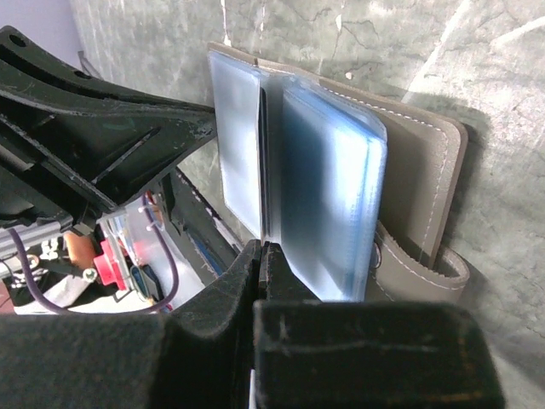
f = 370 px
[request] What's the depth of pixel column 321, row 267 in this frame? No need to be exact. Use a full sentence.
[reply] Measured from the camera, pixel column 321, row 267 is 15 cm away.
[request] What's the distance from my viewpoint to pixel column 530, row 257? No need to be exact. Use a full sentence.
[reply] The depth of pixel column 530, row 257 is 9 cm.
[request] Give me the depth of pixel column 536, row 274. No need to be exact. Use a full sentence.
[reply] Measured from the camera, pixel column 536, row 274 is 10 cm away.
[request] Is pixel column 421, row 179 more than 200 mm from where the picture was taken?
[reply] Nope
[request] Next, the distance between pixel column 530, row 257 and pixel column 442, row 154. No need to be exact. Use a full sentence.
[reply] The segment joining pixel column 530, row 257 and pixel column 442, row 154 has a length of 4 cm.
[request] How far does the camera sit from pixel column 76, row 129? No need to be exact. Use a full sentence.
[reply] The distance between the lens and pixel column 76, row 129 is 20 cm.
